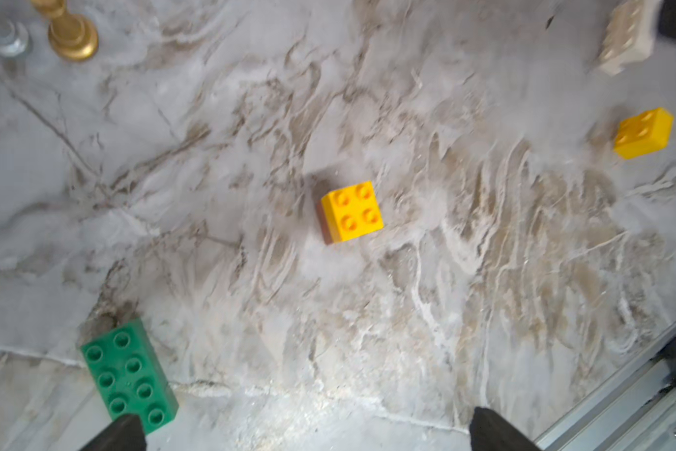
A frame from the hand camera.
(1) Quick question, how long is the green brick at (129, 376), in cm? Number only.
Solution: 6.3
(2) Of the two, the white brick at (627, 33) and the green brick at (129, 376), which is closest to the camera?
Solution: green brick
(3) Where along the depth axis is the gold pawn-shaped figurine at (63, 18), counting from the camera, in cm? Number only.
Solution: 20.1
